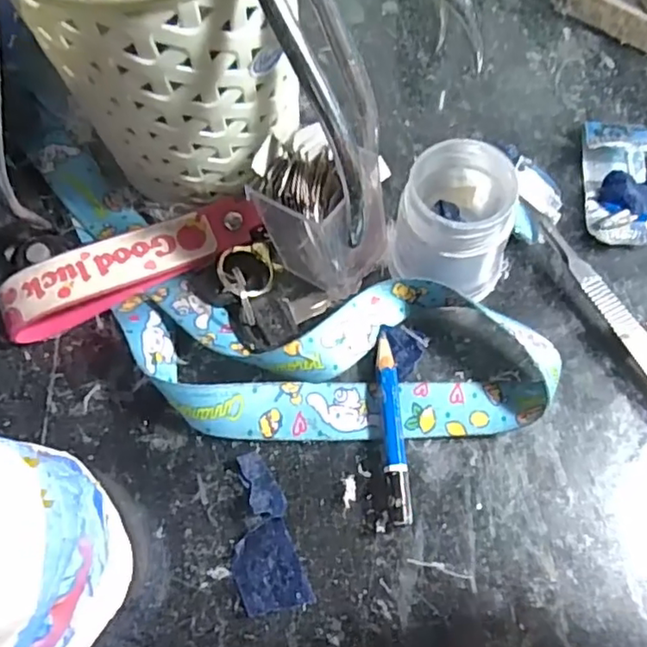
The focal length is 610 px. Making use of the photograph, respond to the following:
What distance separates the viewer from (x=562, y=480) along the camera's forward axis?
21.2 centimetres

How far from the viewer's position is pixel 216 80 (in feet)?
0.646

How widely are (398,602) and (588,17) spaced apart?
0.918 feet

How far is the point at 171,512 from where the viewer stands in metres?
0.211

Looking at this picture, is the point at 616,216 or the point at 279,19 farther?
the point at 616,216

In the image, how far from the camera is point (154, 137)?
0.217m

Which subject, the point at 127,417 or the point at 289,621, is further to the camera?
the point at 127,417

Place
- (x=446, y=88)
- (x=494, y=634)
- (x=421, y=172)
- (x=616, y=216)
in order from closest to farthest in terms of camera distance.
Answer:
1. (x=494, y=634)
2. (x=421, y=172)
3. (x=616, y=216)
4. (x=446, y=88)

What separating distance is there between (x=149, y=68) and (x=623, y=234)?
189 millimetres

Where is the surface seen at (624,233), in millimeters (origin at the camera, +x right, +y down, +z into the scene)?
(122, -37, 247)

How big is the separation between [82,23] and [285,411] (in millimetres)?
136

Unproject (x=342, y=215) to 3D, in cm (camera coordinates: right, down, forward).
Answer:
(0.6, -3.5, 20.0)

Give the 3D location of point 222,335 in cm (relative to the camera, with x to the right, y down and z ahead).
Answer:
(-3.8, 0.4, 23.0)

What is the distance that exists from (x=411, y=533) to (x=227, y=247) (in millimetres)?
127

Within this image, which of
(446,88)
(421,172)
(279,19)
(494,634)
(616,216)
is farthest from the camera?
(446,88)

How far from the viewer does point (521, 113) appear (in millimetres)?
279

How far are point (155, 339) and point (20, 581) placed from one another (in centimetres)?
9.8

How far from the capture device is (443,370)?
8.97 inches

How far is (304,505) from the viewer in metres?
0.209

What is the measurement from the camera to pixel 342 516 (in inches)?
8.18

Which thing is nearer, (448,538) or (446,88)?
(448,538)

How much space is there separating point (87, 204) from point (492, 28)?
0.696 ft

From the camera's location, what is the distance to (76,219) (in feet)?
0.853
